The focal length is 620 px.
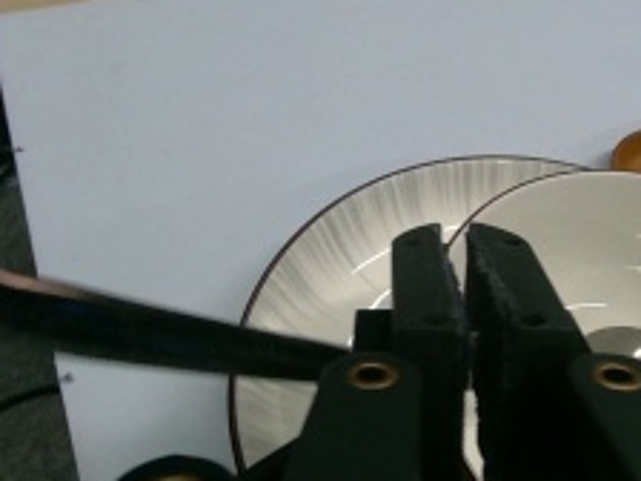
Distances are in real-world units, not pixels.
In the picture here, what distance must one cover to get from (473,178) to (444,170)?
0.041 feet

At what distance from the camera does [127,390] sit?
214mm

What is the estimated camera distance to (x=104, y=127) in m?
0.313

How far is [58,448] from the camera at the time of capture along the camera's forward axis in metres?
0.896

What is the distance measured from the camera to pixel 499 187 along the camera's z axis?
23.9 centimetres

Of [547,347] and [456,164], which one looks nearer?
[547,347]

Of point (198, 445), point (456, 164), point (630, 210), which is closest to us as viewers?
point (630, 210)

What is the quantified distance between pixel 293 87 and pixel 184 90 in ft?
0.183

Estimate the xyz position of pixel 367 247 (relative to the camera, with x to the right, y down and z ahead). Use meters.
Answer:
(0.018, 0.003, 0.225)

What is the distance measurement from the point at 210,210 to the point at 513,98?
16.9 centimetres

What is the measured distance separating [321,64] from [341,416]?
0.304m

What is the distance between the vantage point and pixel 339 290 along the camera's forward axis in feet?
0.706

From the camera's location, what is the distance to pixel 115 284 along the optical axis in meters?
0.248

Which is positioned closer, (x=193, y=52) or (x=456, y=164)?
(x=456, y=164)

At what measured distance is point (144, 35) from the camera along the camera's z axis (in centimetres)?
36.5

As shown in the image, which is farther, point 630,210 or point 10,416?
point 10,416

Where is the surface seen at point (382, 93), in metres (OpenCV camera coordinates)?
(0.033, -0.078, 0.327)

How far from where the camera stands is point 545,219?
162mm

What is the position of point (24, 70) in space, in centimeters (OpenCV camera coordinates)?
(-15.0, -8.8, 34.0)

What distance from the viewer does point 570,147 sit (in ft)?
0.960

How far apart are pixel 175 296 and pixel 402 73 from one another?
7.02 inches

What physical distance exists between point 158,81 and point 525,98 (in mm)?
193

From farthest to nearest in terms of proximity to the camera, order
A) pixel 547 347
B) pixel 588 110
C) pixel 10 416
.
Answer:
pixel 10 416 > pixel 588 110 > pixel 547 347
